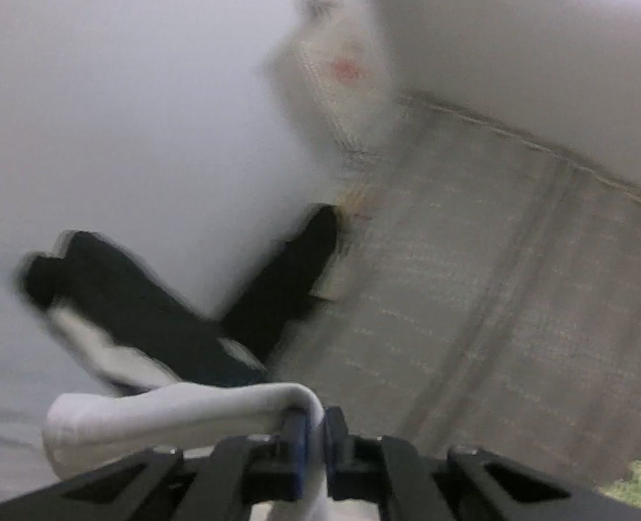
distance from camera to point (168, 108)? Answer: 5.4 feet
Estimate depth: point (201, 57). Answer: 5.4 feet
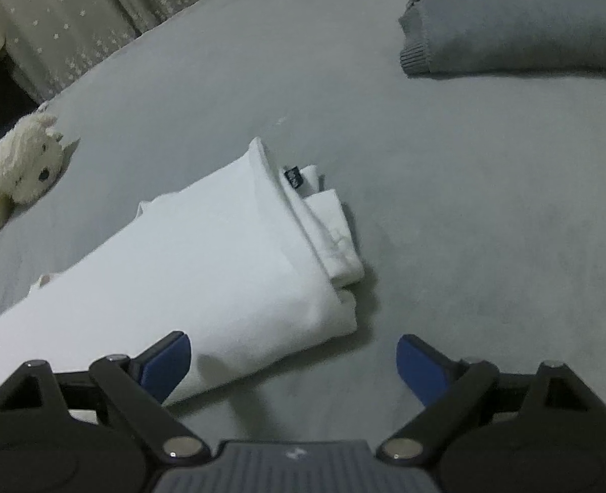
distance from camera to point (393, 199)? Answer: 0.7 feet
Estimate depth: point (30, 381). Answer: 0.2 feet
